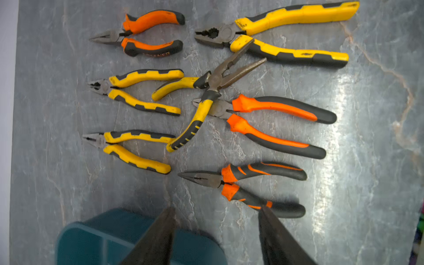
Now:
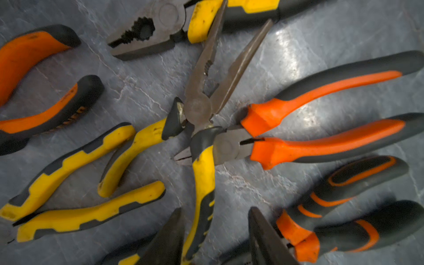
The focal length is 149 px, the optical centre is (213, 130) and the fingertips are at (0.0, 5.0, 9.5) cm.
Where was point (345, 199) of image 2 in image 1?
[263, 171]
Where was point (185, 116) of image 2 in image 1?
[208, 81]
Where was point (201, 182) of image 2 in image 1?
[198, 113]
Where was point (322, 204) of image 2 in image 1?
[249, 168]
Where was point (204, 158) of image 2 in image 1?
[205, 103]
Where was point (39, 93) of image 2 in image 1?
[154, 37]
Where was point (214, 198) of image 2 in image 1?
[199, 127]
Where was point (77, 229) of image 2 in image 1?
[133, 106]
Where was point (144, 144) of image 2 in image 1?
[184, 83]
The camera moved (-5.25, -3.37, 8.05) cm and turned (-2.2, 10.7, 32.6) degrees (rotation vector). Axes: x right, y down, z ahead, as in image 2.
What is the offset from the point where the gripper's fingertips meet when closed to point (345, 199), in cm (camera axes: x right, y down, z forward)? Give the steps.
Same point in image 1: (263, 171)
Lens distortion: small
With the camera's turn undone = (263, 171) rotated by (2.2, -10.7, -32.6) degrees = (246, 139)
Parallax in x = 246 − 345 = -99 px
Pixels from centre = 246 − 213 = 33 px
Depth = (focal length × move right − pixels from centre × move ahead) / parallax = (149 × (-5.25) − 33 × 8.05) / (-99) = (-782.25 − 265.65) / (-99) = -1047.9 / (-99) = 10.6 cm
Right of the camera ≈ 9.4 cm
Down from the camera ≈ 4.6 cm
Offset = (right, down, depth) − fingertips = (9.4, 4.6, 10.6) − (0.0, 5.0, 9.5) = (9.4, -0.4, 1.1) cm
Between the fingers? no
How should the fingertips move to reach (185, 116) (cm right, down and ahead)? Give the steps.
Same point in image 1: (208, 81)
Lens distortion: small
With the camera's turn undone = (208, 81) rotated by (2.2, -10.7, -32.6) degrees = (152, 92)
Parallax in x = 152 − 185 = -33 px
Pixels from centre = 152 − 213 = -61 px
Depth = (focal length × move right − pixels from centre × move ahead) / parallax = (149 × (-5.25) − (-61) × 8.05) / (-33) = (-782.25 − (-491.05)) / (-33) = -291.2 / (-33) = 8.8 cm
Right of the camera = (x − centre x) × depth / focal length = (185 − 213) × 8.8 / 149 = -1.7 cm
Down from the camera = (y − centre y) × depth / focal length = (116 − 130) × 8.8 / 149 = -0.8 cm
Offset = (right, down, depth) − fingertips = (-1.7, -0.8, 8.8) − (0.0, 5.0, 9.5) = (-1.7, -5.8, -0.7) cm
Between the fingers? no
